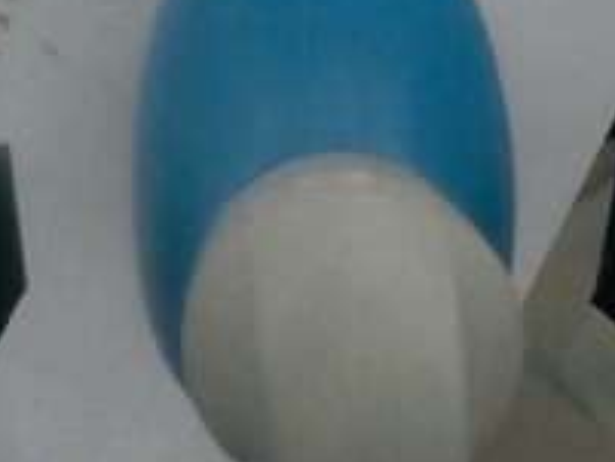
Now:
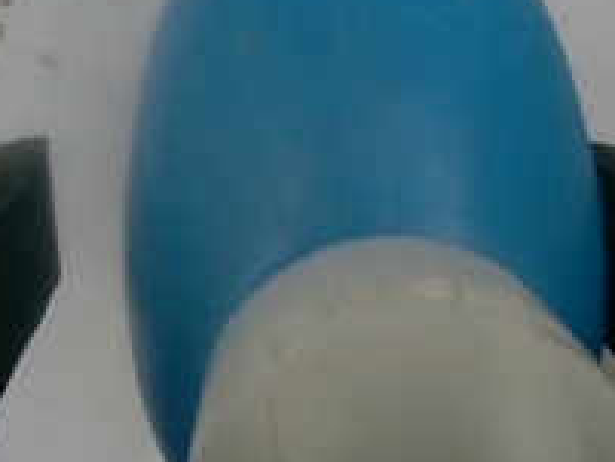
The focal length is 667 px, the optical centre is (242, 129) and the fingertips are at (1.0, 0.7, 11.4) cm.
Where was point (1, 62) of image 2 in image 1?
[6, 51]
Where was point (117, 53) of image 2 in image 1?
[115, 43]
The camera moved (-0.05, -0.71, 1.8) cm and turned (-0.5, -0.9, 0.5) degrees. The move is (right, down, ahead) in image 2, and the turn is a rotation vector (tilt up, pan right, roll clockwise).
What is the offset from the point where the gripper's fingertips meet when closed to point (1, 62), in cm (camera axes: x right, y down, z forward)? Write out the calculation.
Match in image 1: (6, 51)
Lens distortion: small
Without the rotation = (6, 51) rotated by (0.5, 0.9, -0.5) degrees = (17, 48)
Shift in x = 17 - 1 = 16 px
Pixels from centre = 17 - 242 = -225 px
Depth = (focal length · move right - pixels from centre · move ahead) / shift = (667 · (-0.05) - (-225) · 1.8) / 16 = (-33.35 - (-405)) / 16 = 371.65 / 16 = 23.2 cm
Right of the camera = (x - centre x) · depth / focal length = (1 - 242) · 23.2 / 667 = -8.4 cm
Down from the camera = (y - centre y) · depth / focal length = (62 - 129) · 23.2 / 667 = -2.3 cm
From the fingertips = (right, down, depth) - fingertips = (-8.4, -2.3, 23.2) - (1.0, 0.7, 11.4) = (-9.4, -3.0, 11.8) cm
Between the fingers? no
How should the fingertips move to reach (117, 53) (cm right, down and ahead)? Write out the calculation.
Match in image 1: (115, 43)
Lens distortion: small, but the point shifts too little to triangulate reliably
Depth ≈ 22.6 cm
Right of the camera = (x - centre x) · depth / focal length = (117 - 242) · 22.6 / 667 = -4.2 cm
Down from the camera = (y - centre y) · depth / focal length = (53 - 129) · 22.6 / 667 = -2.6 cm
From the fingertips = (right, down, depth) - fingertips = (-4.2, -2.6, 22.6) - (1.0, 0.7, 11.4) = (-5.2, -3.3, 11.2) cm
Between the fingers? no
